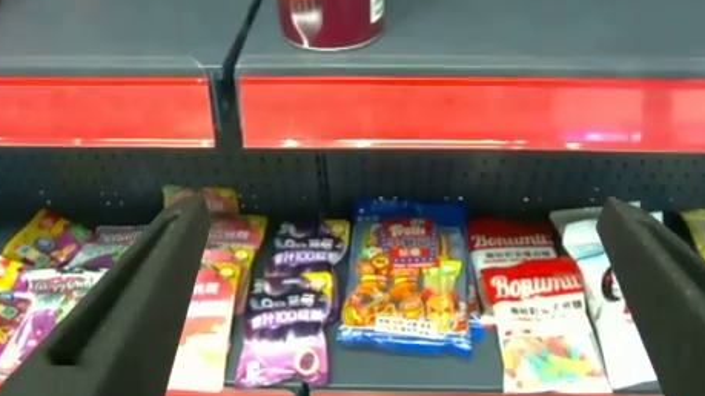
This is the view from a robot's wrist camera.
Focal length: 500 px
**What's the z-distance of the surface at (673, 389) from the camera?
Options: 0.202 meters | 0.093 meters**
0.093 meters

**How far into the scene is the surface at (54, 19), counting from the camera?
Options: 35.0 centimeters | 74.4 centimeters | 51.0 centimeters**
35.0 centimeters

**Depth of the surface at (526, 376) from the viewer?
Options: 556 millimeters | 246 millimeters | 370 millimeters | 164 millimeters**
556 millimeters

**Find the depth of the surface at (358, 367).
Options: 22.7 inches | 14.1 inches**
22.7 inches

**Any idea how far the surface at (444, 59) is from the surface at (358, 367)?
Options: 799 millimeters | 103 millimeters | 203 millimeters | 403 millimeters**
403 millimeters

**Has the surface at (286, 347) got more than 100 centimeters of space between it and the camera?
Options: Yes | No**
No

